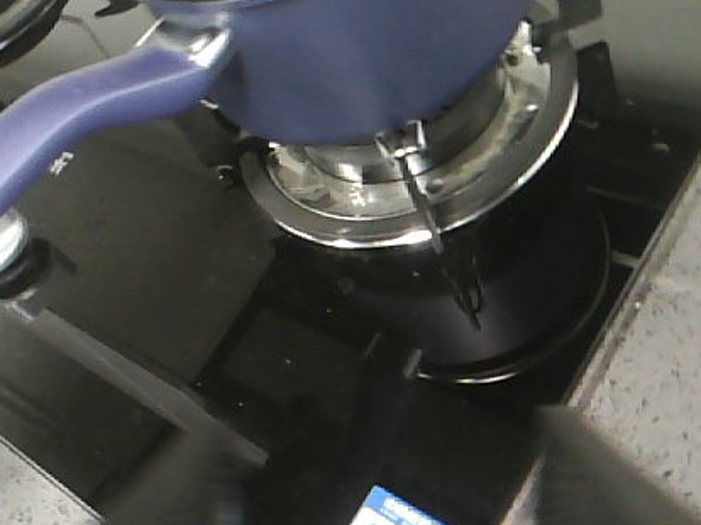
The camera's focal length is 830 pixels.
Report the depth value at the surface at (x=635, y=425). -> Approximately 297 mm
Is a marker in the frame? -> No
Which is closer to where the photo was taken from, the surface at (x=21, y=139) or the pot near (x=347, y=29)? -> The surface at (x=21, y=139)
